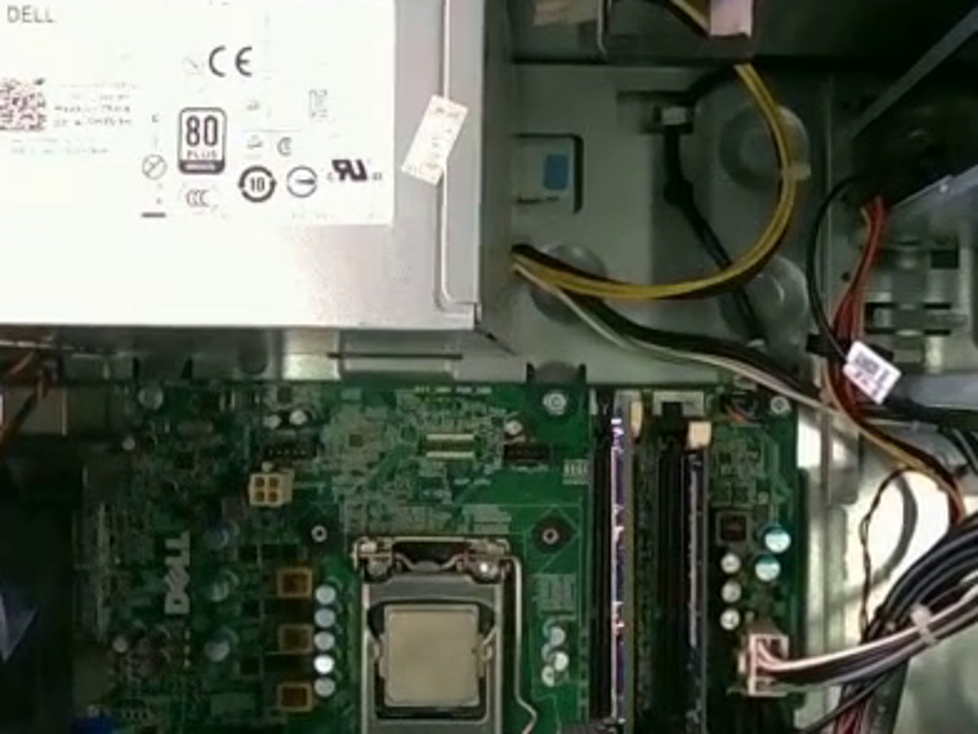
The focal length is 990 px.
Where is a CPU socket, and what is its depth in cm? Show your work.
Pixel: (435, 590)
Endpoints: (363, 642), (505, 642)
Apparent size = 505 - 363 = 142 px
True size ≈ 4.5 cm
Depth = focal length · true size / apparent size = 990 · 4.5 / 142 = 31.4 cm
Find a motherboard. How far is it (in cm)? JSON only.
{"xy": [353, 590], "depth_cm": 31.8}
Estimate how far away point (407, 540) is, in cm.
31.6
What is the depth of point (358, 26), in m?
0.181
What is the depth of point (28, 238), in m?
0.181
